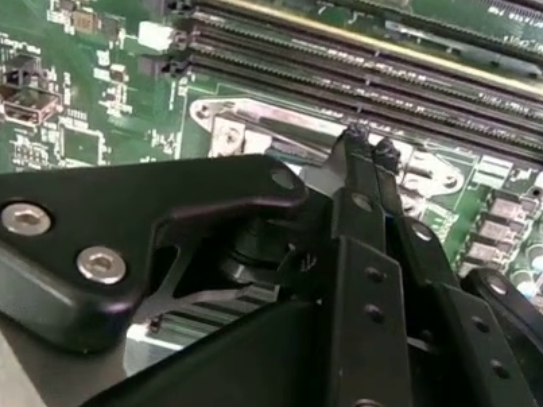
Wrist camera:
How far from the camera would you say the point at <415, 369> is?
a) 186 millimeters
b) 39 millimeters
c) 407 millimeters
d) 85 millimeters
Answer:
d
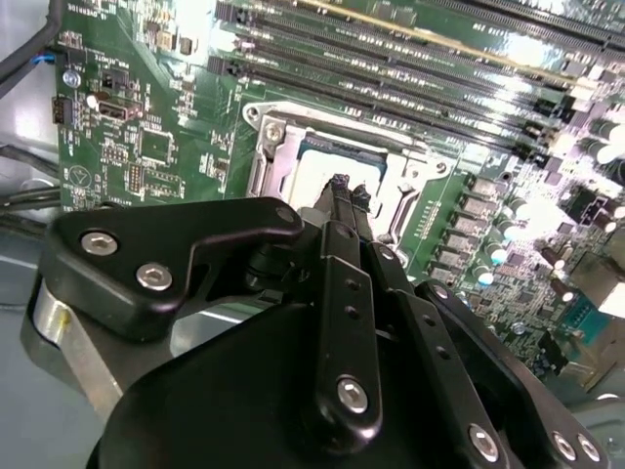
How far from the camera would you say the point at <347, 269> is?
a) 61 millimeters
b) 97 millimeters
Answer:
b
